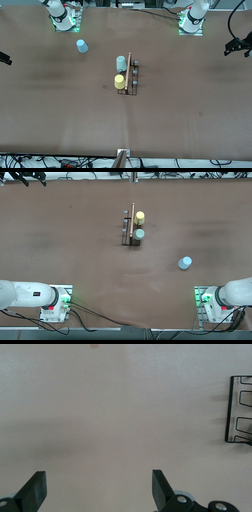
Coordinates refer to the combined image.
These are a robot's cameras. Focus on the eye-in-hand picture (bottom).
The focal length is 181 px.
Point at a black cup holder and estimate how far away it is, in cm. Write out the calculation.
Pixel: (242, 411)
Edges: (241, 375), (241, 443)
Span in pixels = 443 - 375 = 68 px
Actual span ≈ 22.8 cm
Depth = focal length * actual span / span in pixels = 181 * 22.8 / 68 = 60.7 cm
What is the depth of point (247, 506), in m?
0.647
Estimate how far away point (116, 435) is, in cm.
59.7
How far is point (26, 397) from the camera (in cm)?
57.0
